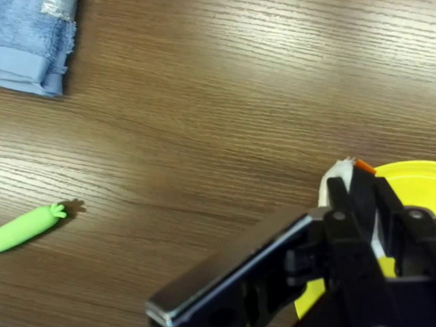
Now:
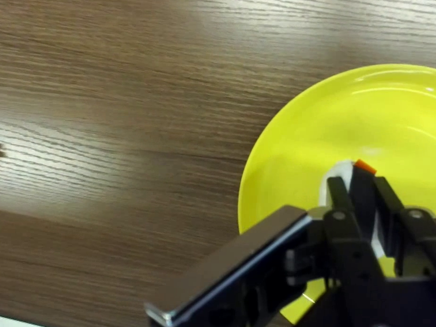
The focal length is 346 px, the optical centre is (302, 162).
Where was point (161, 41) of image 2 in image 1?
[232, 126]
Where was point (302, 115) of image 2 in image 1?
hidden
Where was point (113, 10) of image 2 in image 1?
[194, 99]
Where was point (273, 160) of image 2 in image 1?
hidden
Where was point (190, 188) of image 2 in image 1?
hidden
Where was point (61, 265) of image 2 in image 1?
[126, 308]
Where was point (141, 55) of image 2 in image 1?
[214, 136]
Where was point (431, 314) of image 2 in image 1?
on the gripper
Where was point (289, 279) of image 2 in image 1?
on the gripper
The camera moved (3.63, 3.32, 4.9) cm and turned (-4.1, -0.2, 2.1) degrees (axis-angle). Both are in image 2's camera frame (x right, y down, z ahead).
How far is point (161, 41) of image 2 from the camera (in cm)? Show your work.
In image 1: (232, 126)
Lens distortion: small
Without the rotation = (232, 126) rotated by (4.1, 0.2, -2.1) degrees = (231, 103)
Shift in x = 231 - 161 = 70 px
Pixels from centre = 231 - 302 = -71 px
Depth = (focal length * move right - pixels from centre * move ahead) / shift = (346 * 3.63 - (-71) * 4.9) / 70 = (1255.98 - (-347.9)) / 70 = 1603.88 / 70 = 22.9 cm
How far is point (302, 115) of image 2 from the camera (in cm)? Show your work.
In image 1: hidden, so can't triangulate
Depth ≈ 21.9 cm
